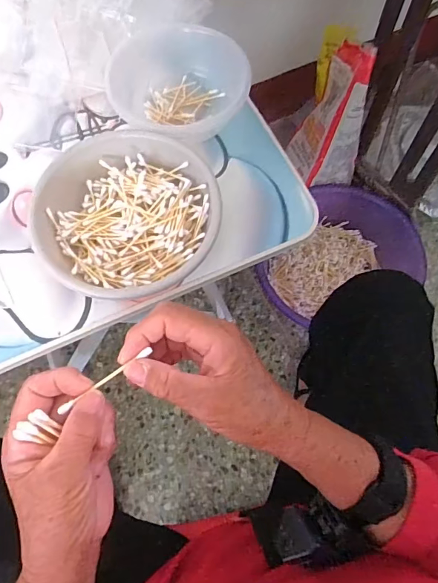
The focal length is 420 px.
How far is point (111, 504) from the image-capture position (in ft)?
0.937

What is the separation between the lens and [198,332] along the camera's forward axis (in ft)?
0.853

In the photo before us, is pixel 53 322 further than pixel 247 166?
No

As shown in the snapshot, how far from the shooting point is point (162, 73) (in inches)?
21.32

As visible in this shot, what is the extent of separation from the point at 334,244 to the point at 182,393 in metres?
0.822

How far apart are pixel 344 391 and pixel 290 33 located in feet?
2.728

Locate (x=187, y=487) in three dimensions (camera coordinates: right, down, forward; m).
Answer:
(-0.064, 0.401, 0.852)

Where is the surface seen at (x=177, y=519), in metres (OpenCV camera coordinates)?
(-0.081, 0.451, 0.825)

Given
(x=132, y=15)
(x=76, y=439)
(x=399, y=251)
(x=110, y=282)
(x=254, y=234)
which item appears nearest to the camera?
(x=76, y=439)

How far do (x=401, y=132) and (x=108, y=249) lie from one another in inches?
35.20

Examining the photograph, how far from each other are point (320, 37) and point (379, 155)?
0.986ft

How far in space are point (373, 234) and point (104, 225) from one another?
74.5 cm

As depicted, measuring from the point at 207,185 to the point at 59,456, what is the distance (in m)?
0.291

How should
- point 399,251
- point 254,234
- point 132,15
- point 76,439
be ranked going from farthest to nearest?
point 399,251 → point 132,15 → point 254,234 → point 76,439

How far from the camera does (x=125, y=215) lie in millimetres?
450

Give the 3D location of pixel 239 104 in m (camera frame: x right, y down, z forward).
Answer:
(0.024, -0.221, 0.492)

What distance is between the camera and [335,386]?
1.803 ft

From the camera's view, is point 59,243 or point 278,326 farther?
point 278,326

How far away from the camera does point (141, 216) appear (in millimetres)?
450

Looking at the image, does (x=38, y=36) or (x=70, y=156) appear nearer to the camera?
(x=70, y=156)

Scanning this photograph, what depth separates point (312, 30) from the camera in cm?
94.5

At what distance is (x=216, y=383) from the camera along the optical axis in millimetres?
255

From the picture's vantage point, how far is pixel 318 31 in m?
0.942
